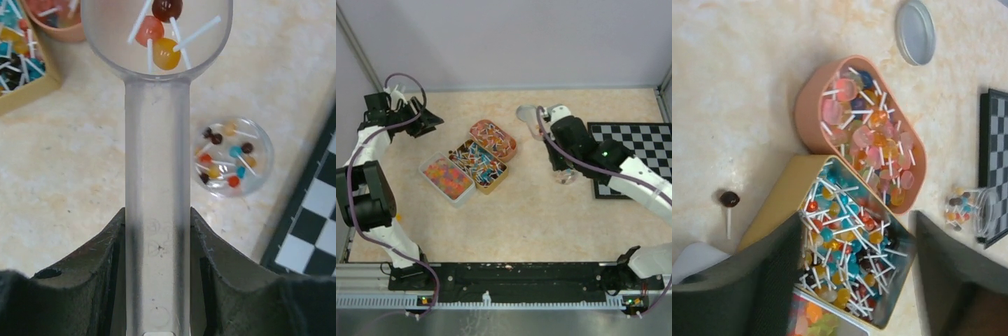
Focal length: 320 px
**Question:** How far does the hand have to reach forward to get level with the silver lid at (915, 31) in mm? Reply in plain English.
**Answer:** Counting only the direction the gripper points, the silver lid at (915, 31) is ahead of the jaw tips by 362 mm.

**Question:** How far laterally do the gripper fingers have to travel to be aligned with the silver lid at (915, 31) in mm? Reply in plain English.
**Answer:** I need to move sideways to line up with the silver lid at (915, 31), and the move is 79 mm to the right.

